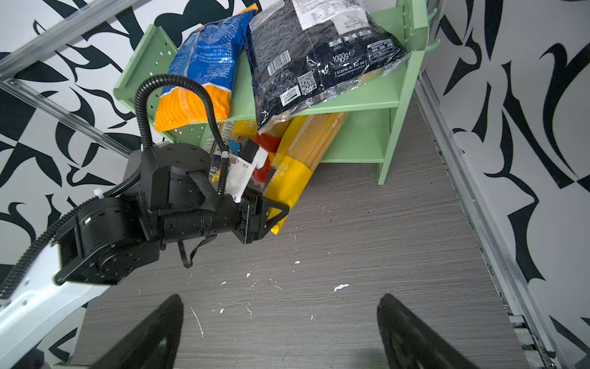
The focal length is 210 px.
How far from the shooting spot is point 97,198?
0.223 metres

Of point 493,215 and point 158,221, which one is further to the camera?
point 493,215

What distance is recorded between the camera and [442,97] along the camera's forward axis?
0.550 m

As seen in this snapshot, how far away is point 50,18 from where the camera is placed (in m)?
0.504

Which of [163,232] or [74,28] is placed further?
[74,28]

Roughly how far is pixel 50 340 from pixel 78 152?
591 mm

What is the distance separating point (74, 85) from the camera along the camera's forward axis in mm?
656

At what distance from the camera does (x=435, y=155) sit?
1.654 feet

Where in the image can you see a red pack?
(266,144)

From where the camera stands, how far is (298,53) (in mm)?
281

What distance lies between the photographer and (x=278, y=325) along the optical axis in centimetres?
47.5

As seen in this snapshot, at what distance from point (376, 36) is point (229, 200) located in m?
0.285

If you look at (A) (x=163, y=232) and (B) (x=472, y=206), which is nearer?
(A) (x=163, y=232)

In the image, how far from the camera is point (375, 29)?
27.0 centimetres

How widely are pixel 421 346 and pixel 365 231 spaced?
1.490 ft

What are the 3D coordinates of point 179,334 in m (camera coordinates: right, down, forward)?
(-0.045, 0.061, 0.091)

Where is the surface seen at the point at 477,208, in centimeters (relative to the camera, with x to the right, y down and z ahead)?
(42.7, 4.6, 45.0)

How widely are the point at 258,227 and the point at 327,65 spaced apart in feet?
0.760
